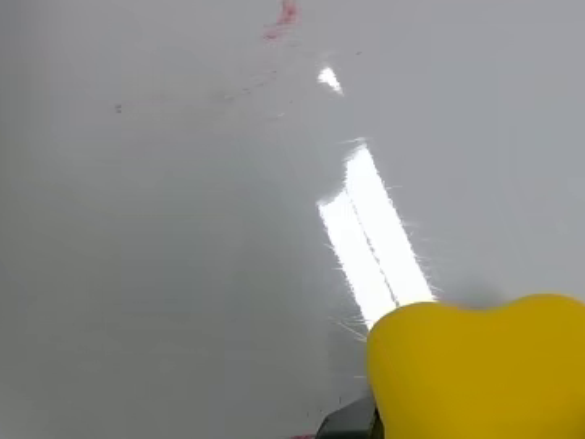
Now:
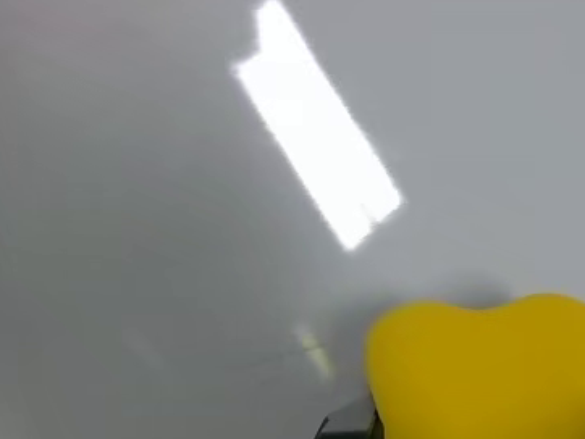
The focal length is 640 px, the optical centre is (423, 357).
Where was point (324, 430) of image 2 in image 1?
on the gripper
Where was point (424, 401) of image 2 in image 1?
moved
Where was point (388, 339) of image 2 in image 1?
moved
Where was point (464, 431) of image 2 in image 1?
moved
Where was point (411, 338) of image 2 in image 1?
moved
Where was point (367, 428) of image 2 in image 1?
on the gripper
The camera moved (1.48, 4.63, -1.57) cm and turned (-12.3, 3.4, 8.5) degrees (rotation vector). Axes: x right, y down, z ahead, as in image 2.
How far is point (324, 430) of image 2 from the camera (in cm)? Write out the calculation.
Match in image 1: it moves with the camera, so can't triangulate
Depth by eye ≈ 8.3 cm
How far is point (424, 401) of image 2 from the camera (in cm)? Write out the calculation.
Match in image 1: it moved, so can't triangulate
Depth by eye ≈ 8.6 cm
